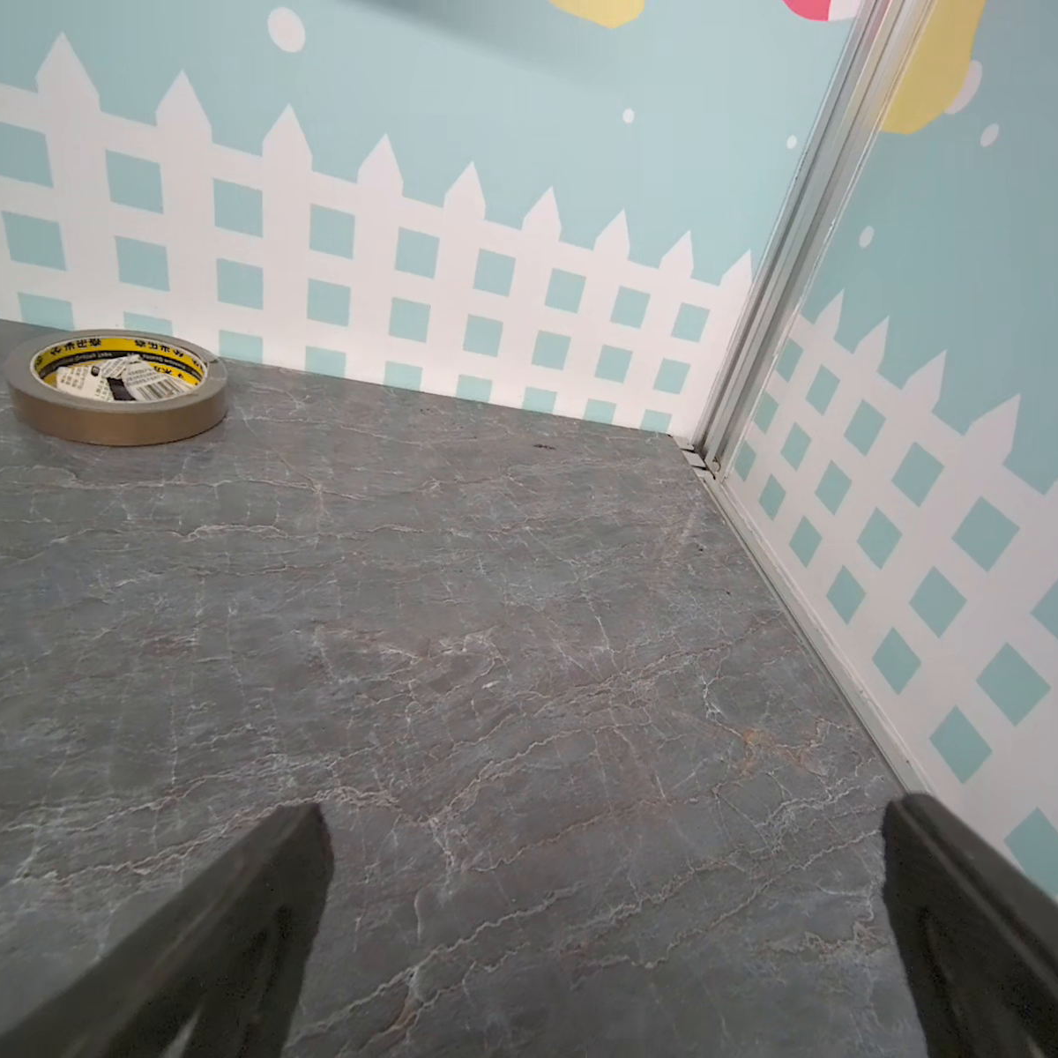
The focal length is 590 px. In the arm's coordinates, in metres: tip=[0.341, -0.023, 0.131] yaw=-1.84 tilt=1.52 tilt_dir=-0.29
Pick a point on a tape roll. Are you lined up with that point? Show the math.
Tape roll: pixel (120, 385)
Where the gripper would land if lowered straight down: below the picture
Gap right in the picture: about -0.267 m
Gap up in the picture: about 0.272 m
Picture right, in the arm's axes = (cos(yaw), sin(yaw)) = (cos(-1.84), sin(-1.84)) = (-0.266, -0.964)
Picture up, in the arm's axes = (-sin(yaw), cos(yaw)) = (0.964, -0.266)
Move = gap right * picture right + gap up * picture up = -0.267 * (-0.266, -0.964) + 0.272 * (0.964, -0.266) = (0.333, 0.185) m
New position = tip + move = (0.341, -0.023) + (0.333, 0.185) = (0.674, 0.162) m
Distance to move = sqrt(0.333^2 + 0.185^2) = 0.381 m
Lined up (within 0.02 m)? 0.381 >= 0.02, so no
